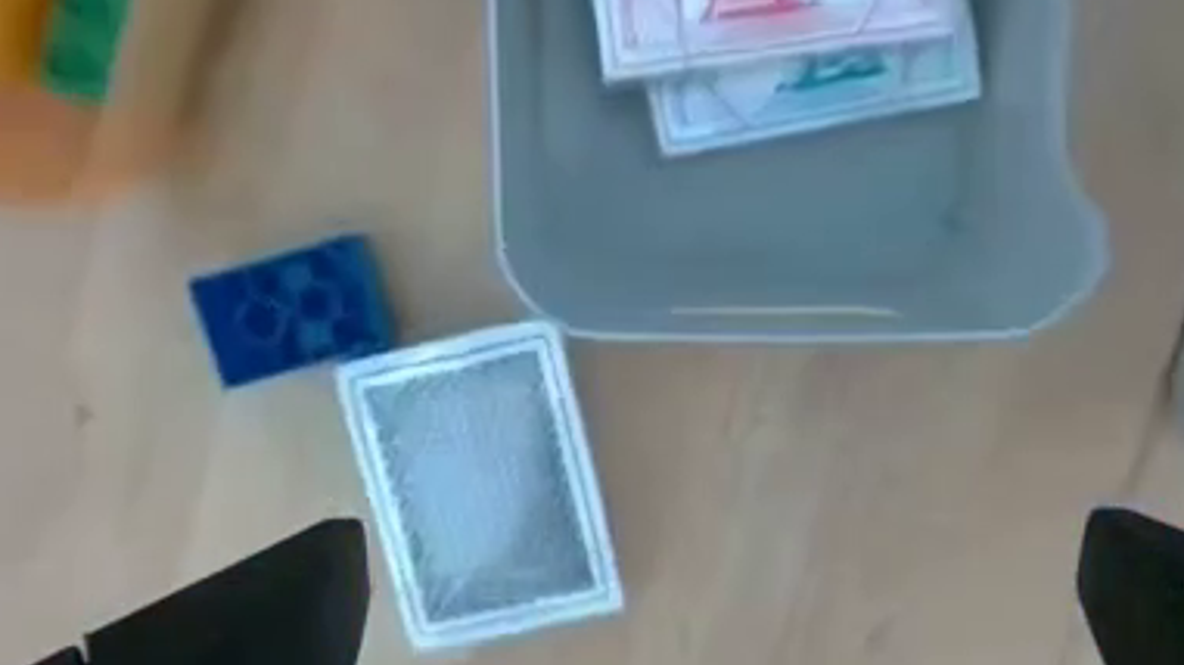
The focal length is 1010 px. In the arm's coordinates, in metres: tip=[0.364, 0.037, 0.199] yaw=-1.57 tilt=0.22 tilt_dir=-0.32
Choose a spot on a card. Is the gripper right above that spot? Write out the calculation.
Card: at (483, 486)
Where the gripper would land: (617, 340)
Error right in the image ≈ -0.041 m
Error up in the image ≈ -0.042 m
Image right, in the arm's axes = (cos(yaw), sin(yaw)) = (cos(-1.57), sin(-1.57)) = (0.001, -1.000)
Image up, in the arm's axes = (-sin(yaw), cos(yaw)) = (1.000, 0.001)
Move = error right × image right + error up × image up = -0.041 × (0.001, -1.000) + (-0.042) × (1.000, 0.001) = (-0.042, 0.041) m
Goal = tip + move = (0.364, 0.037) + (-0.042, 0.041) = (0.322, 0.078) m
Distance to move = √((-0.042)² + 0.041²) = 0.059 m
Lined up (within 0.02 m)? 0.059 ≥ 0.02, so no
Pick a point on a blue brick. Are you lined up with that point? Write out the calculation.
Blue brick: at (284, 312)
Where the gripper would land: (617, 340)
Error right in the image ≈ -0.095 m
Error up in the image ≈ 0.011 m
Image right, in the arm's axes = (cos(yaw), sin(yaw)) = (cos(-1.57), sin(-1.57)) = (0.001, -1.000)
Image up, in the arm's axes = (-sin(yaw), cos(yaw)) = (1.000, 0.001)
Move = error right × image right + error up × image up = -0.095 × (0.001, -1.000) + 0.011 × (1.000, 0.001) = (0.011, 0.095) m
Goal = tip + move = (0.364, 0.037) + (0.011, 0.095) = (0.375, 0.132) m
Distance to move = √(0.011² + 0.095²) = 0.096 m
Lined up (within 0.02 m)? 0.096 ≥ 0.02, so no
